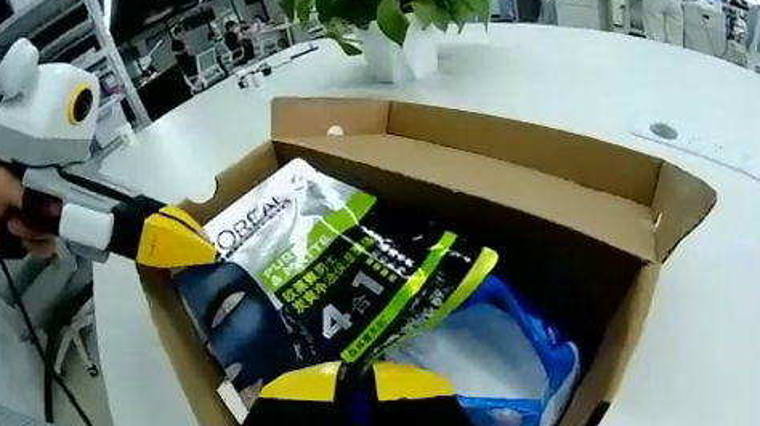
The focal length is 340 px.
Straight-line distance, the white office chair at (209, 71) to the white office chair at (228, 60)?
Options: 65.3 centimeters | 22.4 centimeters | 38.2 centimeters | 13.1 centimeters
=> 65.3 centimeters
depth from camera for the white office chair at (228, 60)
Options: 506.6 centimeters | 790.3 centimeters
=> 506.6 centimeters
